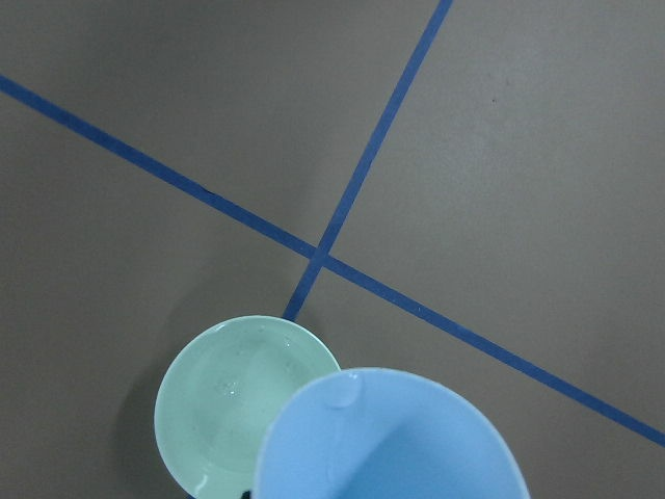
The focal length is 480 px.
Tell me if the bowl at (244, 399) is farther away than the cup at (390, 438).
yes
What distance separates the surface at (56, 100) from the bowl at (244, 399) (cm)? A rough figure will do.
25 cm
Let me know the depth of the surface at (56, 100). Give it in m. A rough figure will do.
0.34 m
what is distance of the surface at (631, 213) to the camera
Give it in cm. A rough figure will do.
42 cm
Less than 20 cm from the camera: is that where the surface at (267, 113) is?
no
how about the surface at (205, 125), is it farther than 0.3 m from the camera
yes
